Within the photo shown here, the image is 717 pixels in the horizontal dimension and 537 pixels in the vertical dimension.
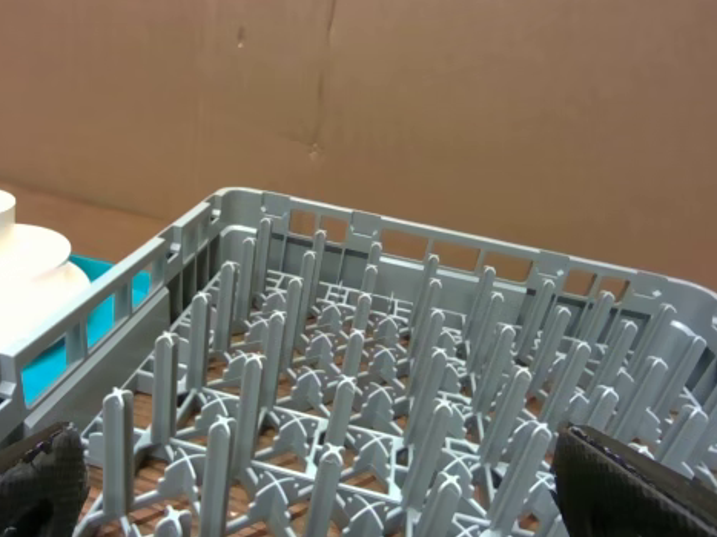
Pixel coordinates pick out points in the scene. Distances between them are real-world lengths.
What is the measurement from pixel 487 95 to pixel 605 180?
15.2 centimetres

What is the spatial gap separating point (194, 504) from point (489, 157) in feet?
1.449

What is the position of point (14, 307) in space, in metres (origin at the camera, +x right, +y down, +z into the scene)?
(-0.261, 0.030, 0.357)

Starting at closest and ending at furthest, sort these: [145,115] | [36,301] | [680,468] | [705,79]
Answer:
1. [680,468]
2. [36,301]
3. [705,79]
4. [145,115]

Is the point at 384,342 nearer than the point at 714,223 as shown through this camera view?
Yes

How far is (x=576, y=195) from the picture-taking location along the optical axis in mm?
549

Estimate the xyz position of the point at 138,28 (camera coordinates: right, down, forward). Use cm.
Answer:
(-25.7, -28.2, 56.1)

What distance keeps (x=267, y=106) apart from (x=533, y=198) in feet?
1.033

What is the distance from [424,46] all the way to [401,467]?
41.2 cm

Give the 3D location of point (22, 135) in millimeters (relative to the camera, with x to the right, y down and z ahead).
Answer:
(-455, -180, 636)

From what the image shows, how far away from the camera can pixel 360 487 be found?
1.015ft

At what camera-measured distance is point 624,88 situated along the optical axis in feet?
1.663

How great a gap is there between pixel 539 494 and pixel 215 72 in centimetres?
52.4

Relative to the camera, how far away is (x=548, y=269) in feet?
1.608

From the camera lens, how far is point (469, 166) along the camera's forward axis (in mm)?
557

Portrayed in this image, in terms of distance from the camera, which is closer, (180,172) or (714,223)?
(714,223)

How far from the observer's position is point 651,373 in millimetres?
383

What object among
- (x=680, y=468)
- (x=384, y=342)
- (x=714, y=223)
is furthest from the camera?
(x=714, y=223)

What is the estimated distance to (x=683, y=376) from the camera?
463 mm

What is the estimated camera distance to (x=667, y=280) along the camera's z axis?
48.2 cm

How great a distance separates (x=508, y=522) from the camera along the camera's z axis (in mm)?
285

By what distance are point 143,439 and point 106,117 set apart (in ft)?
1.545

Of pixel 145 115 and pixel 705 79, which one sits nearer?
pixel 705 79
